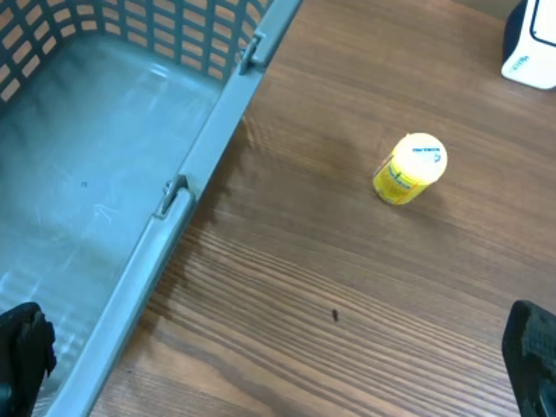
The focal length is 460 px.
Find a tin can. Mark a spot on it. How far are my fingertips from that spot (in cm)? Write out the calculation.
Where the fingertips would meet: at (273, 326), depth ≈ 9.5 cm
Tin can: at (415, 164), depth ≈ 48.3 cm
Forward = object depth - fingertip depth = 48.3 - 9.5 = 38.8 cm
Right of the fingertips ≈ 14.6 cm
Down from the fingertips ≈ -3.5 cm
Straight-line distance = √(forward² + right² + down²) = √(38.8² + 14.6² + (-3.5)²) = 41.6 cm
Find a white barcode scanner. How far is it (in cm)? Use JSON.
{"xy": [546, 20], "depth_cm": 63.7}
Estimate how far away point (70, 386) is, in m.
0.183
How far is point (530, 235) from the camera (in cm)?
57.1
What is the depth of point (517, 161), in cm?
61.7
